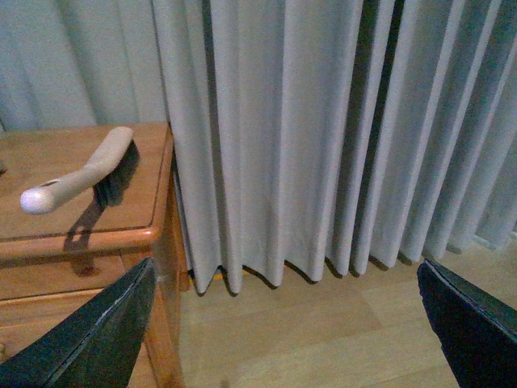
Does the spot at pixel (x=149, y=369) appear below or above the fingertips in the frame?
The spot at pixel (x=149, y=369) appears below the fingertips in the frame.
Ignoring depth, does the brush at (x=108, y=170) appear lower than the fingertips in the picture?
No.
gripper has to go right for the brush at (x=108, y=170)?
No.
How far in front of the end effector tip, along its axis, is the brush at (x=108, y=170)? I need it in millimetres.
I'd say 310 millimetres.
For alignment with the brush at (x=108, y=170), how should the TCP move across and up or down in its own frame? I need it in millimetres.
Move the gripper 208 millimetres to the left and 111 millimetres down.
